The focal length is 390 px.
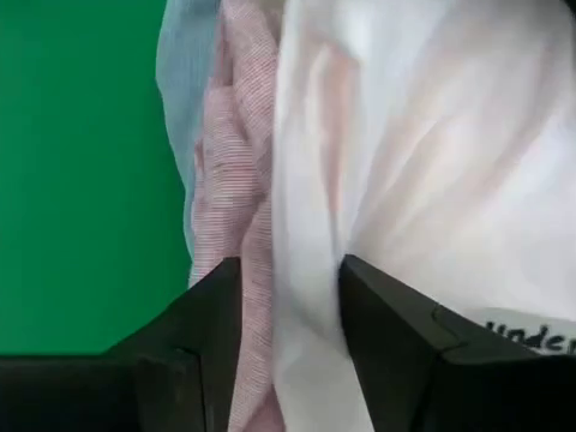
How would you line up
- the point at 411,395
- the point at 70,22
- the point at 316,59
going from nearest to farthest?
1. the point at 411,395
2. the point at 316,59
3. the point at 70,22

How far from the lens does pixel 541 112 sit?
5.27 inches

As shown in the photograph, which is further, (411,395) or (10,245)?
(10,245)

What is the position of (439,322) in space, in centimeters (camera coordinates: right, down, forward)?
(2.6, 1.8, 7.0)

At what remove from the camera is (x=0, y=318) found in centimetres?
22.3

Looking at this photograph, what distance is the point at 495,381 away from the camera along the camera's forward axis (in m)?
0.050

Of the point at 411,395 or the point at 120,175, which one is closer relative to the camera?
the point at 411,395

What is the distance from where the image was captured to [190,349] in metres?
0.058

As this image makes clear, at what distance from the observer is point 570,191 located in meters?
0.134

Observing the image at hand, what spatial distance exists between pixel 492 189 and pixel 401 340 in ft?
0.257

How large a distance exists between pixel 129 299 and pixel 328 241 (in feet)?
0.583

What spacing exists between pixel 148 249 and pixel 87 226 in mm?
40

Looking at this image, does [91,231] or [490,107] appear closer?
[490,107]

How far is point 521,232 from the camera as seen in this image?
0.131 meters

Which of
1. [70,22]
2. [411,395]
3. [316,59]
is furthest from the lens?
[70,22]

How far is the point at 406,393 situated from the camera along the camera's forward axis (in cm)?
7.2

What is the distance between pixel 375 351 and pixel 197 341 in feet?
0.134

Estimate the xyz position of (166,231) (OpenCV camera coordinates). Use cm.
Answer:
(-7.6, 0.9, 23.6)

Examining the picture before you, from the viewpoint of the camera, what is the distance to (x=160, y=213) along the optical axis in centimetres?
23.5

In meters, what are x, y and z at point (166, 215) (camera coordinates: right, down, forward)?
(-0.076, 0.000, 0.235)

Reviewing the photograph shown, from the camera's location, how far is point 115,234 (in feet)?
0.759

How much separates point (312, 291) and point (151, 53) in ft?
0.638

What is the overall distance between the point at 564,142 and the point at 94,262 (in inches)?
9.29
